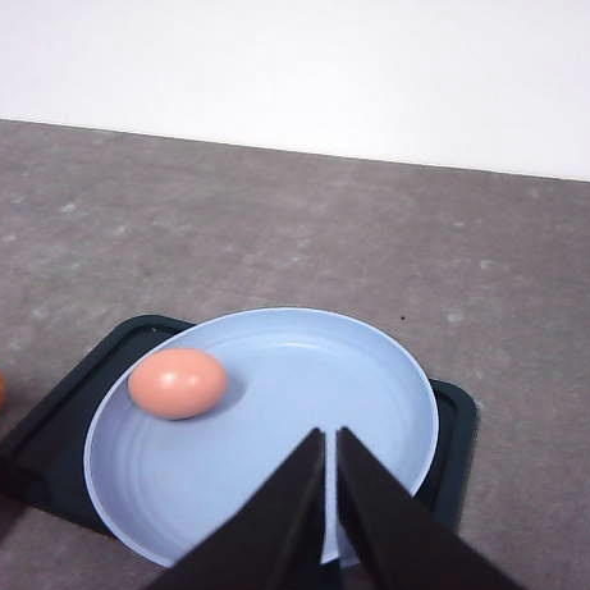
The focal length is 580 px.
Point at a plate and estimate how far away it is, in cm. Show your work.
Location: (168, 480)
Edge pixels: (85, 440), (436, 432)
Size in the image = √((436 − 85)² + (440 − 432)²) = 351 px
Real size ≈ 19.5 cm
Depth = focal length × real size ÷ size in the image = 580 × 19.5 ÷ 351 = 32.2 cm
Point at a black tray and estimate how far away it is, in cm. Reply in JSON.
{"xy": [37, 463], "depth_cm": 34.4}
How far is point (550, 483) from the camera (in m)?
0.34
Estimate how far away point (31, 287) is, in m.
0.49
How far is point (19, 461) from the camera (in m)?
0.34
